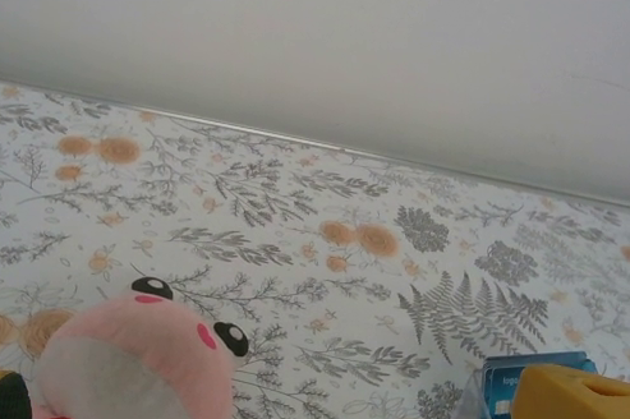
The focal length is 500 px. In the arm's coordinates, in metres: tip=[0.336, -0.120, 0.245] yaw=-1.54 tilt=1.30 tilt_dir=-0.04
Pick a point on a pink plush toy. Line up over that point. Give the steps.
Pink plush toy: pixel (136, 391)
Where the gripper would land: below the picture
Offset right in the picture ≈ -0.030 m
Offset up in the picture ≈ 0.077 m
Picture right, in the arm's axes = (cos(yaw), sin(yaw)) = (cos(-1.54), sin(-1.54)) = (0.031, -1.000)
Picture up, in the arm's axes = (-sin(yaw), cos(yaw)) = (1.000, 0.031)
Move = offset right × picture right + offset up × picture up = -0.030 × (0.031, -1.000) + 0.077 × (1.000, 0.031) = (0.076, 0.032) m
Goal = tip + move = (0.336, -0.120) + (0.076, 0.032) = (0.412, -0.088) m
Length of the move = √(0.076² + 0.032²) = 0.082 m
Lined up before the move (within 0.02 m)? 0.082 ≥ 0.02, so no
